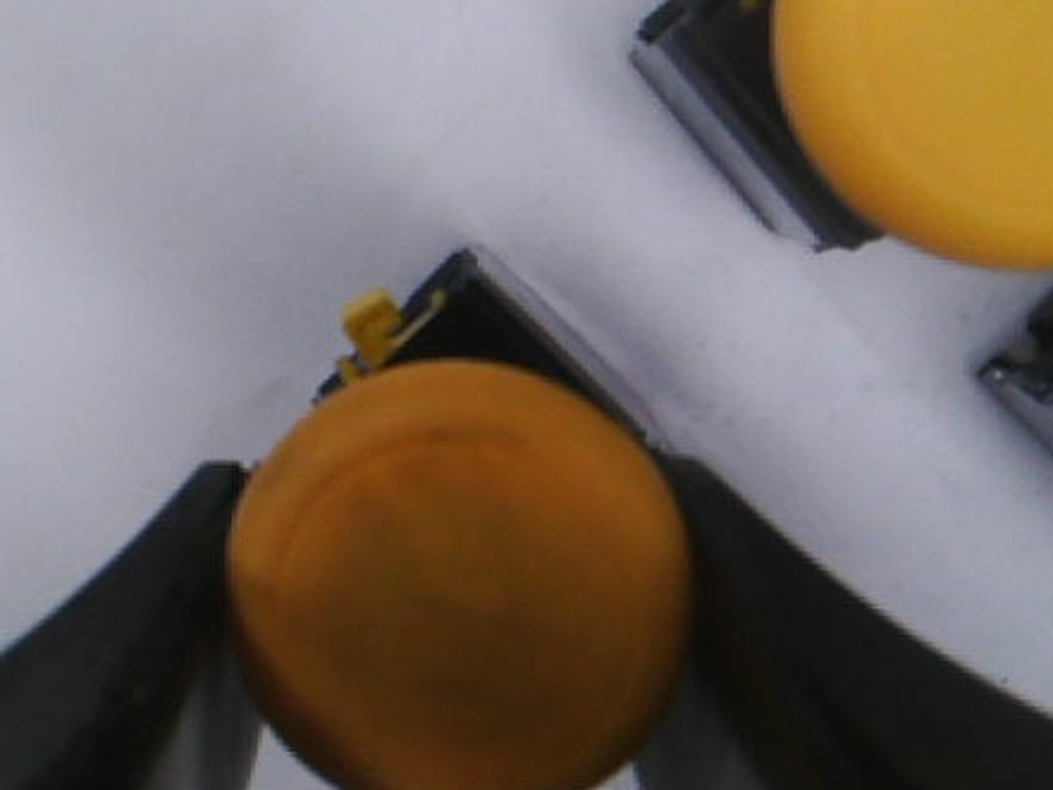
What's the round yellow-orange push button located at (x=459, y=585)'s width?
approximately 1.5 inches

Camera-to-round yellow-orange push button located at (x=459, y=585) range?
approximately 3.7 inches

